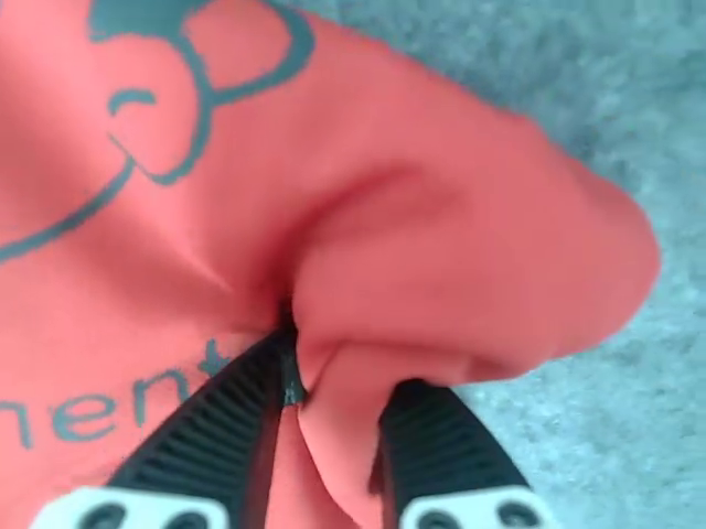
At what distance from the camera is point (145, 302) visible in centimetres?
11.4

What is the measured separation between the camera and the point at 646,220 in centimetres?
10.6

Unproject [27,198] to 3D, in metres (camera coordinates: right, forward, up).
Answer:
(-0.068, 0.101, 0.013)

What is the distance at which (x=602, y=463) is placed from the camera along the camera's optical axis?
151 mm

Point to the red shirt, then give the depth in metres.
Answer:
(364,198), 0.101 metres

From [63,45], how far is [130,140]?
0.061 feet

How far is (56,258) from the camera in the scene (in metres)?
0.108

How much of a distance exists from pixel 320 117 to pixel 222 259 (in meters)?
0.038

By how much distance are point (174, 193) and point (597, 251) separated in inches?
3.45

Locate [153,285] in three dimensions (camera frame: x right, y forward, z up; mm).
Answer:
(-47, 112, -5)

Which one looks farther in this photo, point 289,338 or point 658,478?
point 658,478

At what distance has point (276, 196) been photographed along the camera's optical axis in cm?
10.1

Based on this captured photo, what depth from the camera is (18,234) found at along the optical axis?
105 millimetres

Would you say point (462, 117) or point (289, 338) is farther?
point (289, 338)

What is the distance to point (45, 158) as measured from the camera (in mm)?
98

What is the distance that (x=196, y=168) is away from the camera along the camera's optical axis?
9.7 cm

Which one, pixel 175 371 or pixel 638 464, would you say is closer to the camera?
pixel 175 371

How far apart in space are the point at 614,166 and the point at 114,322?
4.55 inches
